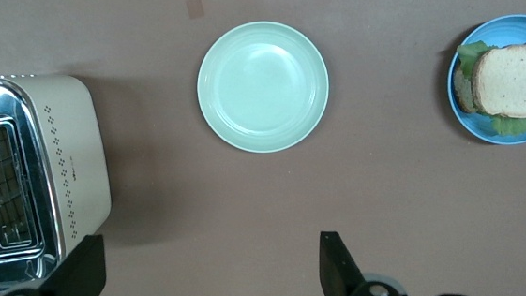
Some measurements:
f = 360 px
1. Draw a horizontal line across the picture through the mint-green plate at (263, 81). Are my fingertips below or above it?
The fingertips appear below the mint-green plate at (263, 81) in the picture.
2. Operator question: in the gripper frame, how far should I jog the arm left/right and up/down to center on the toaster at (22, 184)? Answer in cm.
The sideways and vertical offset from the gripper's axis to the toaster at (22, 184) is 23.2 cm left and 4.9 cm down.
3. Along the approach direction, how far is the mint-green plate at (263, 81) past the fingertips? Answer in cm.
40.9 cm in the pointing direction.
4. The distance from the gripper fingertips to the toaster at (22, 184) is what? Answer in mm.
Roughly 337 mm.
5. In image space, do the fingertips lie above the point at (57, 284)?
Yes.
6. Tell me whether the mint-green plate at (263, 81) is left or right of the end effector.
Right, no doubt.
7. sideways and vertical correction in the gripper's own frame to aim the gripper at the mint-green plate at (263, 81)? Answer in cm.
It's 4.9 cm right and 6.1 cm up in the gripper's frame.
